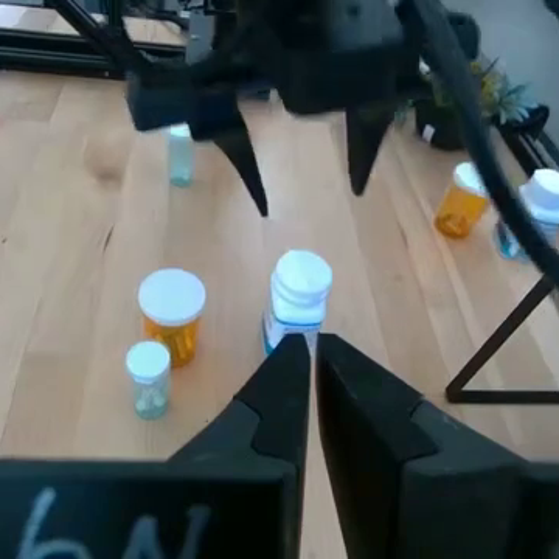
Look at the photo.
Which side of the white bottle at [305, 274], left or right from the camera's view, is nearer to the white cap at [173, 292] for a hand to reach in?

left

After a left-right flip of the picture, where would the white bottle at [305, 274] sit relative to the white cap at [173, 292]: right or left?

left

